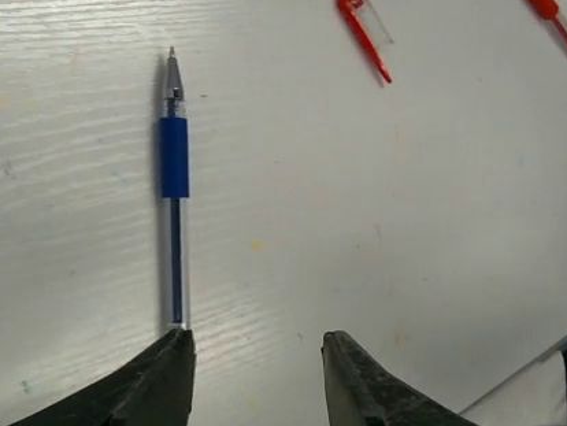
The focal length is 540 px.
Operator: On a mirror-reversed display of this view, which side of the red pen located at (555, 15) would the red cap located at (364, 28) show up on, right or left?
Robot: right
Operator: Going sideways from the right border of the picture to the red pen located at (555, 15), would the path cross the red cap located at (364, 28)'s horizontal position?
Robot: no
